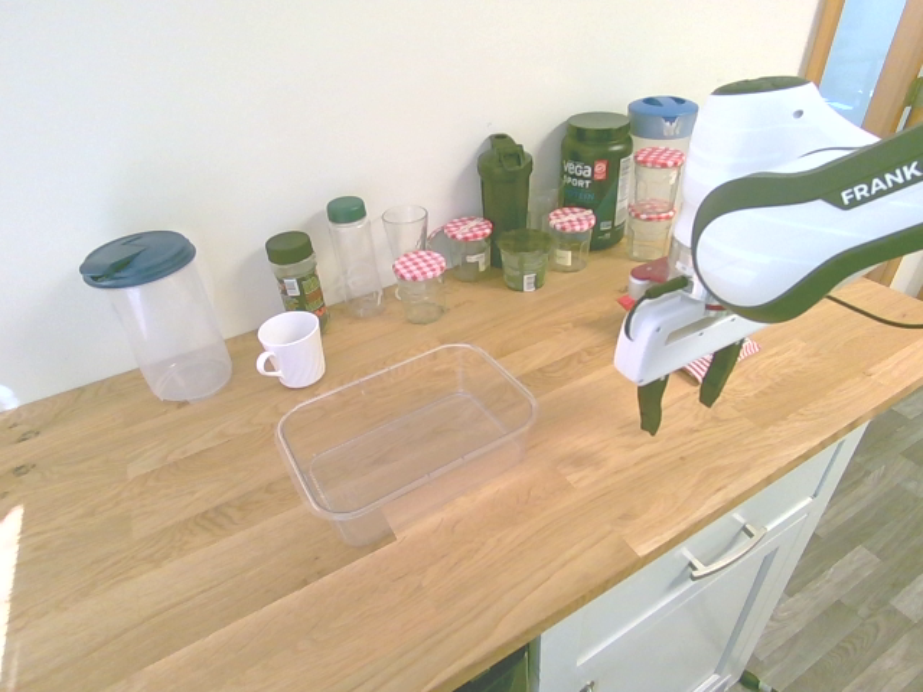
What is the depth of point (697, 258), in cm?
39.9
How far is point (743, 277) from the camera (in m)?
0.368
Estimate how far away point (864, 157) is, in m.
0.307
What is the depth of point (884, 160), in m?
0.299
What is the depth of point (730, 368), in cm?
62.1
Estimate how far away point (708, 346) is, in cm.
56.3
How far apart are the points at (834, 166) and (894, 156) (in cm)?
2.9
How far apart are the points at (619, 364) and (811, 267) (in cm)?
22.1
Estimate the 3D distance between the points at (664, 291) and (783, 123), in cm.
15.5
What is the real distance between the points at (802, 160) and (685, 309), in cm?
16.1
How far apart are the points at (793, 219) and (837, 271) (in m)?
0.039
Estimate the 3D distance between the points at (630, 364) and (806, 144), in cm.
21.9
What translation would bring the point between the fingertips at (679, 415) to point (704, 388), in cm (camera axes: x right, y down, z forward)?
3.1, -3.0, 0.9
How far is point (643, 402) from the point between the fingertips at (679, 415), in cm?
6.7
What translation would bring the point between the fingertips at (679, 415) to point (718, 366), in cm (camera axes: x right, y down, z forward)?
3.4, -5.5, -2.0
